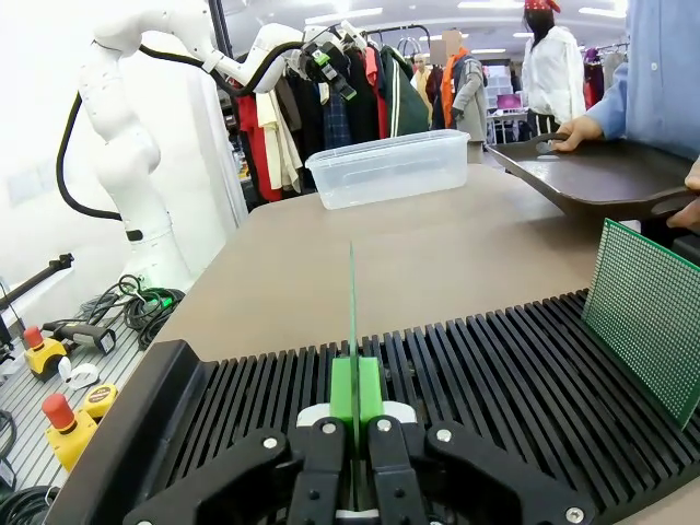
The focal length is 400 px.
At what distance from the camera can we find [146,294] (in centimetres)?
79.6

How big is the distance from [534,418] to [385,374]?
0.327ft

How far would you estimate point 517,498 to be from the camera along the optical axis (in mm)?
74

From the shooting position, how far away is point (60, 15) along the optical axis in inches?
53.63

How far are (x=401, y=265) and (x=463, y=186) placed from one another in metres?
0.397

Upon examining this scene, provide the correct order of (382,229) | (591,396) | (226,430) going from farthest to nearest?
(382,229), (226,430), (591,396)

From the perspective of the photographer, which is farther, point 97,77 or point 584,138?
point 97,77

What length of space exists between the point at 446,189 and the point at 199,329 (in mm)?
551

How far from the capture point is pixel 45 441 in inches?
16.93

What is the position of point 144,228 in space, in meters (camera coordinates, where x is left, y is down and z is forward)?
(0.472, -0.098, 0.816)

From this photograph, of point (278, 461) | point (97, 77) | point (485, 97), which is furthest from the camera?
point (485, 97)

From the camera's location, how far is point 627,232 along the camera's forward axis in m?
0.199

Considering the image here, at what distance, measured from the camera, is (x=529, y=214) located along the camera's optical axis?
0.538 m

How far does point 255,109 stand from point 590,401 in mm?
2069

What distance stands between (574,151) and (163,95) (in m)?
1.833

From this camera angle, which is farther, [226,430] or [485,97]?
[485,97]

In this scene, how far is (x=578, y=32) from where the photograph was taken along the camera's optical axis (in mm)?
4872

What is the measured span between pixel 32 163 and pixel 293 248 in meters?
1.891

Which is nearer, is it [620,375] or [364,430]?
[364,430]

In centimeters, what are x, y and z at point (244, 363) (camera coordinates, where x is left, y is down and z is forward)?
(8.0, 6.9, 28.3)

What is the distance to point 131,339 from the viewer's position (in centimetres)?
70.5

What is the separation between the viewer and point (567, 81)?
1.854 metres

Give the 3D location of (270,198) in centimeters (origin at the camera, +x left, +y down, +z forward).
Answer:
(43.9, -39.5, 209.9)
